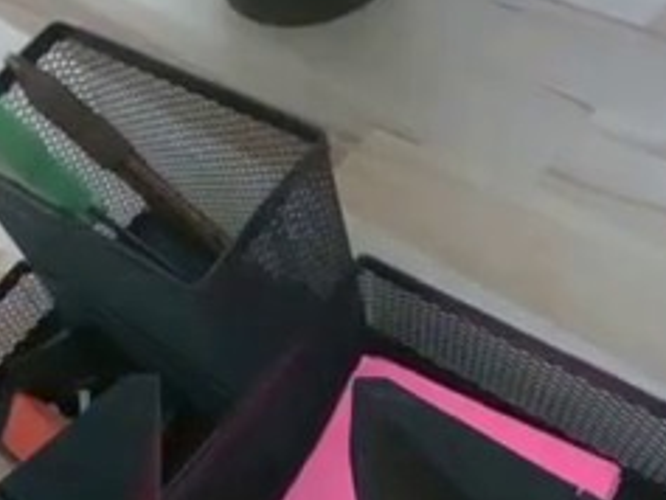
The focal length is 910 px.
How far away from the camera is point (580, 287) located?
1.025ft

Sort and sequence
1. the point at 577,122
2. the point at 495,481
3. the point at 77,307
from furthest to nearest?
the point at 577,122
the point at 77,307
the point at 495,481

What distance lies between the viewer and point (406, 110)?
366 millimetres

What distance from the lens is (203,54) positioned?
15.83 inches

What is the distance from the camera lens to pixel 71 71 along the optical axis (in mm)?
266

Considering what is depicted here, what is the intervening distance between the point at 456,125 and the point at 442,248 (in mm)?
57

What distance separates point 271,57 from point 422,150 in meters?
0.085

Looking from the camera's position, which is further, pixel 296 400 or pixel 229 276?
pixel 296 400

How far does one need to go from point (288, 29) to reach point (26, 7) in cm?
13.9

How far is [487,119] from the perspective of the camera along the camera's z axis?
35.9cm

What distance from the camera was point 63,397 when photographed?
0.963 feet

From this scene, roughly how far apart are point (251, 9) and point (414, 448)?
0.341 meters

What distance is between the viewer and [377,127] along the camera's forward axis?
0.363m

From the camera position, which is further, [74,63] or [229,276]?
[74,63]

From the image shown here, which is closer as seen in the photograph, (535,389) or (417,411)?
(417,411)

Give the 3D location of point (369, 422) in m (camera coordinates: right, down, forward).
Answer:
(0.003, 0.018, 0.099)

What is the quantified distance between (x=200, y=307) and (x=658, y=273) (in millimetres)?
163

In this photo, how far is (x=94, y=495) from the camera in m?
0.071

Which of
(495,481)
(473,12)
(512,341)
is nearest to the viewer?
(495,481)

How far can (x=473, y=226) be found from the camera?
33.1 cm

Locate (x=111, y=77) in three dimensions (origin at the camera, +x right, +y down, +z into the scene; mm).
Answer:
(-65, -50, 259)

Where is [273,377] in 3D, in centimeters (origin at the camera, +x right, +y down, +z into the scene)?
(-1.7, 3.5, 25.3)

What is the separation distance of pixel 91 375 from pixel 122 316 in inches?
1.51
